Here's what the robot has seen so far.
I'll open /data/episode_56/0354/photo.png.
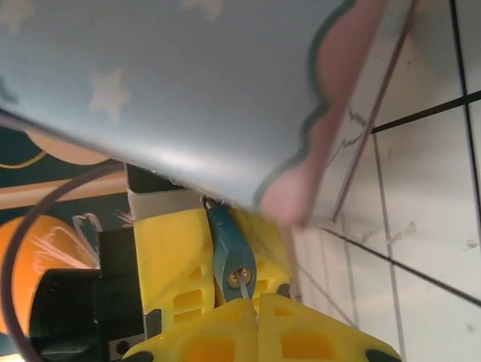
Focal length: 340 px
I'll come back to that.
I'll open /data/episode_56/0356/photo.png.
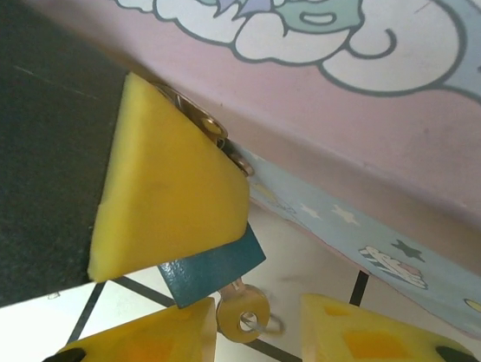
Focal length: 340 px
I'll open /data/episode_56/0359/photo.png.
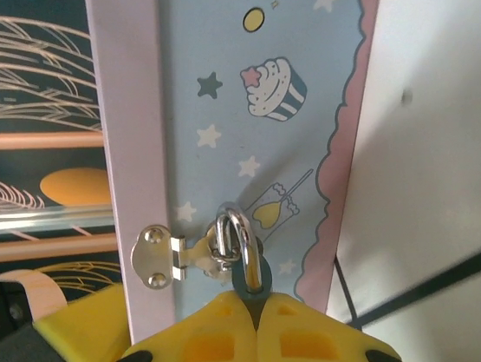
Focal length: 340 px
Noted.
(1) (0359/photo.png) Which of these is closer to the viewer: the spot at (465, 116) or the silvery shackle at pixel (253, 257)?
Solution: Looking at the spot at (465, 116) and the silvery shackle at pixel (253, 257), what sits nearer the lens is the spot at (465, 116).
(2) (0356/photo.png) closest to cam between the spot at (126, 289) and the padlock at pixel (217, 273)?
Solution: Of the spot at (126, 289) and the padlock at pixel (217, 273), the shallower in depth is the padlock at pixel (217, 273).
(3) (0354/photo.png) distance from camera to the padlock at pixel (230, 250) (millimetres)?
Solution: The padlock at pixel (230, 250) is at a depth of 103 millimetres.
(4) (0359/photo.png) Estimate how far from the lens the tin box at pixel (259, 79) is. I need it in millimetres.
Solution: The tin box at pixel (259, 79) is at a depth of 98 millimetres.
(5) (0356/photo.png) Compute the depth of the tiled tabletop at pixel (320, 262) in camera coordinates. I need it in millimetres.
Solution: The camera is separated from the tiled tabletop at pixel (320, 262) by 137 millimetres.
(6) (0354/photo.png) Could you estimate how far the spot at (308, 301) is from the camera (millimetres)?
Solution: The spot at (308, 301) lies at roughly 611 millimetres from the camera.
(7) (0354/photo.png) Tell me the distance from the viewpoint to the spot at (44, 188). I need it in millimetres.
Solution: Seen from the camera, the spot at (44, 188) lies at a depth of 722 millimetres.
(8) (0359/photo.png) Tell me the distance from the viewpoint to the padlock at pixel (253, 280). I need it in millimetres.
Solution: The depth of the padlock at pixel (253, 280) is 94 millimetres.
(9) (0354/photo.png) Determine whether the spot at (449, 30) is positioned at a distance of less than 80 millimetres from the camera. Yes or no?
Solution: No
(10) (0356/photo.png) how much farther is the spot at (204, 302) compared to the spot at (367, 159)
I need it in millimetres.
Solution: Relative to the spot at (367, 159), the spot at (204, 302) is further back by 38 millimetres.
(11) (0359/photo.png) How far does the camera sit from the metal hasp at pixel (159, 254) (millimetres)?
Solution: The metal hasp at pixel (159, 254) has a depth from the camera of 113 millimetres.
